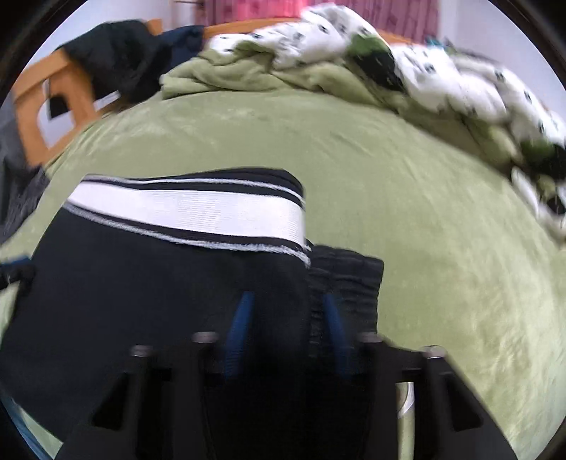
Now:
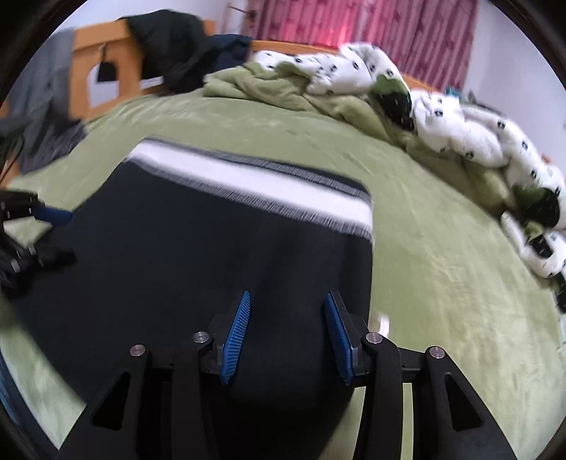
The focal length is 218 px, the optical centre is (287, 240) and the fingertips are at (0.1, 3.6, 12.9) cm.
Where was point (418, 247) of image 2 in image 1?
[443, 246]
